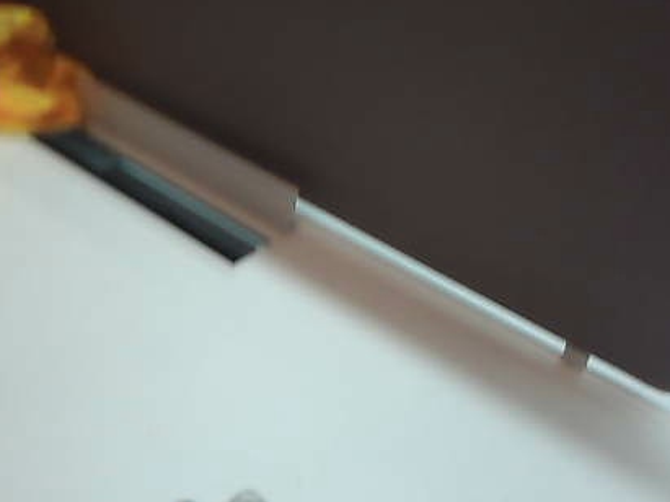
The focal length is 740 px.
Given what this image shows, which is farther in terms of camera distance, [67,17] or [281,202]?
[67,17]

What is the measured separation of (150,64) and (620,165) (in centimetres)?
55.9

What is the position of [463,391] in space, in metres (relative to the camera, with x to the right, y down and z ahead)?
(0.115, 0.126, 0.679)

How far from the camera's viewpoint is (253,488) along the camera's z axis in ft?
1.794

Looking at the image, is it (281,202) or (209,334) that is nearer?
(209,334)

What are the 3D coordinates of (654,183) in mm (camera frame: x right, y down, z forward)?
(258, -55, 623)

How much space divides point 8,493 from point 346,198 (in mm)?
447

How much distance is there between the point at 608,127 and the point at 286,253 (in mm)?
347

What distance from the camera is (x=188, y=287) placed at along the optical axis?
723mm

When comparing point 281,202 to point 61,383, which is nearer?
point 61,383

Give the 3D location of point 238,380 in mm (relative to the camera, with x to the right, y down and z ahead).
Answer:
(-82, 111, 632)

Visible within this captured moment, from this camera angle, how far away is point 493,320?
778 millimetres

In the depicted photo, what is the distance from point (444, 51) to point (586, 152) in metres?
0.153

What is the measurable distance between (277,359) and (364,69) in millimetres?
296

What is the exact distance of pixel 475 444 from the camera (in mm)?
628

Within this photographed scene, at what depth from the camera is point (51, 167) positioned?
2.823 ft

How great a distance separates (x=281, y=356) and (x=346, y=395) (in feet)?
0.226

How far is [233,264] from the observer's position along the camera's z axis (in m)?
0.770

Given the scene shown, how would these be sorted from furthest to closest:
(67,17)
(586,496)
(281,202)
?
(67,17) > (281,202) > (586,496)

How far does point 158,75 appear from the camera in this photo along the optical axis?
0.898 metres

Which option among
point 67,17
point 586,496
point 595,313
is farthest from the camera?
point 67,17

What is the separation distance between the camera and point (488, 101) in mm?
673

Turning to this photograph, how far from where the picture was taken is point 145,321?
671mm
